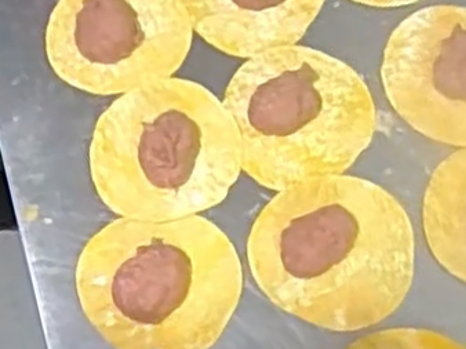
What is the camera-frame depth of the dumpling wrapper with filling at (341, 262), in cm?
47.5
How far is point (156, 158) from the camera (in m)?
0.488
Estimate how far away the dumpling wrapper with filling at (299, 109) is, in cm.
50.5
